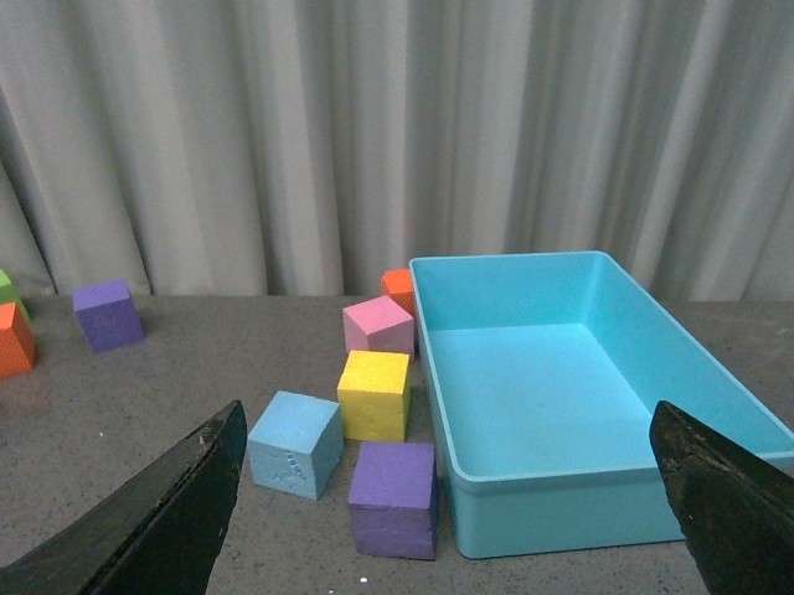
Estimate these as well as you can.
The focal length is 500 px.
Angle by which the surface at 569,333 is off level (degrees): 1
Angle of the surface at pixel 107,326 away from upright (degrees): 3
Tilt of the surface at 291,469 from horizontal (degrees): 88
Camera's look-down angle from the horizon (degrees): 29
